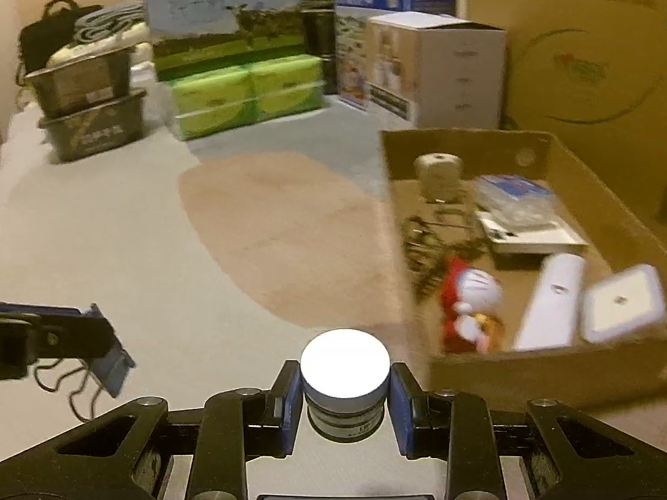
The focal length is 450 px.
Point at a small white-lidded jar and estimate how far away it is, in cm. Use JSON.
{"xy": [344, 366], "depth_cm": 12.8}
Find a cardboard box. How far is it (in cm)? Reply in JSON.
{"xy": [644, 0], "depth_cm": 30.5}
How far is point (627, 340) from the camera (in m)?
0.219
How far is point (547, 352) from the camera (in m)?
0.220
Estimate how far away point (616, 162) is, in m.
0.417
